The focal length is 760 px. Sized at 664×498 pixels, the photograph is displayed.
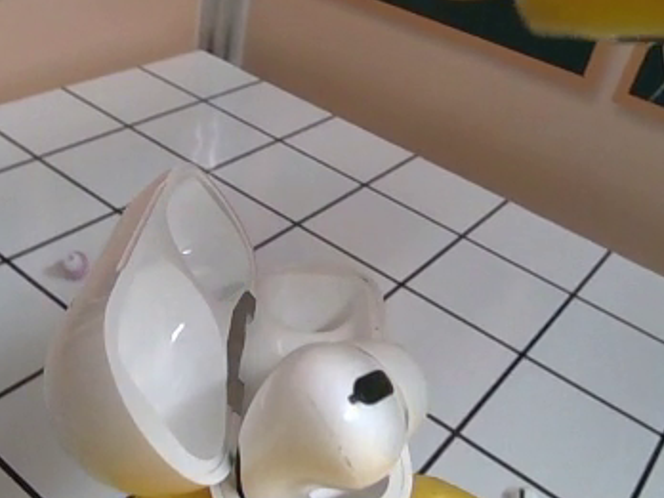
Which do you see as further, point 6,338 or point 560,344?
point 560,344

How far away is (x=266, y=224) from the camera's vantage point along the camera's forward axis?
59.9 cm

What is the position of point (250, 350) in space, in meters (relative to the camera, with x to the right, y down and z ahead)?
(-0.011, 0.013, 0.098)

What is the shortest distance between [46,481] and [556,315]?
0.379m

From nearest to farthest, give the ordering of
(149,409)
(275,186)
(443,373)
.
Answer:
(149,409)
(443,373)
(275,186)

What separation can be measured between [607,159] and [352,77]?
281mm

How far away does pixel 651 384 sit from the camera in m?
0.531

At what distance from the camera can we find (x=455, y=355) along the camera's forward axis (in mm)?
515

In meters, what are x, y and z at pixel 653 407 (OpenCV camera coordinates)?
(0.212, 0.105, 0.512)

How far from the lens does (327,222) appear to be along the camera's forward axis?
61.9 centimetres

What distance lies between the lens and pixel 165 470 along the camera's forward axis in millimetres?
70

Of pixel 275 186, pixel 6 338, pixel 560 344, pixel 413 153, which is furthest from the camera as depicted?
pixel 413 153

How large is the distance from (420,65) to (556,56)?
0.138m

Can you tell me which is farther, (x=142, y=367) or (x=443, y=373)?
(x=443, y=373)

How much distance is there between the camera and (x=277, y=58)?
0.878 m

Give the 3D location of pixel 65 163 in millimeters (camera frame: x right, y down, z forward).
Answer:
(-222, -72, 615)

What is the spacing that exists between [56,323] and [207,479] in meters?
0.422

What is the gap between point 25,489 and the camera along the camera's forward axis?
14.38 inches

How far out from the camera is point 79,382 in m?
0.069

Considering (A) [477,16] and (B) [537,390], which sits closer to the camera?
(B) [537,390]

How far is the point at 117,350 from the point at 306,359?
0.019 m

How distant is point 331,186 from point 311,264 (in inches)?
4.74

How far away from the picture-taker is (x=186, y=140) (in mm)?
685
